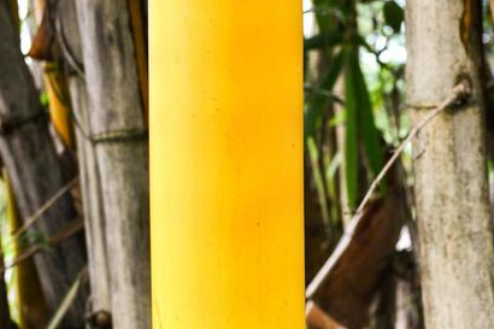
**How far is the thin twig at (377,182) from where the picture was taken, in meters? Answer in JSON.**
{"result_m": 1.023}

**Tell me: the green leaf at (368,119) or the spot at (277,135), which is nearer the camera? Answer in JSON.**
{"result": "spot at (277,135)"}

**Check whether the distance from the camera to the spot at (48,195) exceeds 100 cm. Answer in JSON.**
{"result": true}

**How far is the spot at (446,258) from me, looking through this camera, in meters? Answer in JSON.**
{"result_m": 1.086}

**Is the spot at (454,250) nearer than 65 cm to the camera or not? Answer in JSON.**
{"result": false}

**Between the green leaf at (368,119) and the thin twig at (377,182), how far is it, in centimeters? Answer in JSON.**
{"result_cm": 54.3}

